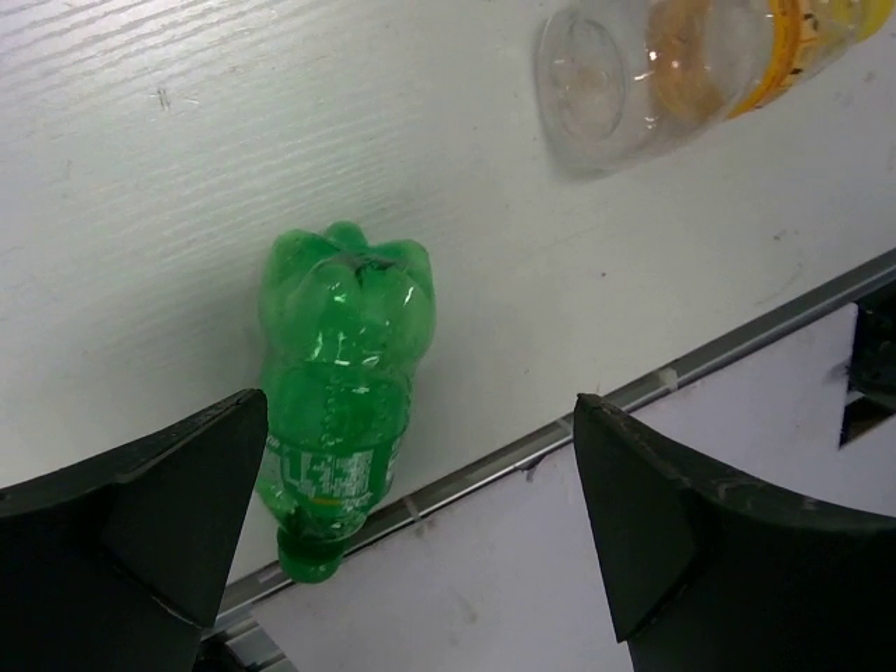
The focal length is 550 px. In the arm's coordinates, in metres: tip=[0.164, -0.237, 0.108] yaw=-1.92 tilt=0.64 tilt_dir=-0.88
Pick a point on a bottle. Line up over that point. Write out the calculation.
Bottle: at (346, 307)
Spot straight below the gripper: (382, 356)
Gap right in the image ≈ -0.011 m
Gap up in the image ≈ 0.018 m
Image right, in the arm's axes = (cos(yaw), sin(yaw)) = (cos(-1.92), sin(-1.92)) = (-0.342, -0.940)
Image up, in the arm's axes = (-sin(yaw), cos(yaw)) = (0.940, -0.342)
Move = gap right * image right + gap up * image up = -0.011 * (-0.342, -0.940) + 0.018 * (0.940, -0.342) = (0.021, 0.004) m
Goal = tip + move = (0.164, -0.237) + (0.021, 0.004) = (0.185, -0.233) m
Distance to move = sqrt(0.021^2 + 0.004^2) = 0.021 m
Lined up before the move (within 0.02 m)? 0.021 >= 0.02, so no
